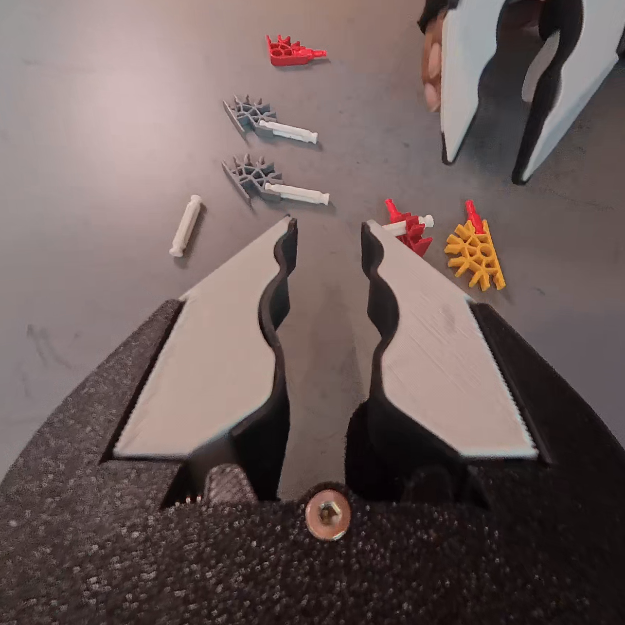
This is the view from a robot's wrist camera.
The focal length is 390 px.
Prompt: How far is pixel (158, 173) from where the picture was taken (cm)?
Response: roughly 20.5 centimetres

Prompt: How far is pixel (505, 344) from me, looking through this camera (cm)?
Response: roughly 8.4 centimetres

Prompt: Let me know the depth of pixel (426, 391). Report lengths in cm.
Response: roughly 7.5 centimetres

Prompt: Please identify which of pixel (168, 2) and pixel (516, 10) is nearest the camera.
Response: pixel (516, 10)

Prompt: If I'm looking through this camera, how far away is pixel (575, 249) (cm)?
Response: roughly 19.4 centimetres

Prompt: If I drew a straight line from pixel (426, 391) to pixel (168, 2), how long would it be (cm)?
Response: roughly 31.7 centimetres

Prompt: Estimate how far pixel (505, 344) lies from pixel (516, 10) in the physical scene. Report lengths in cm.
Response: roughly 23.7 centimetres

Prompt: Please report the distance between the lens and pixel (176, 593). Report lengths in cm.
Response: roughly 5.0 centimetres

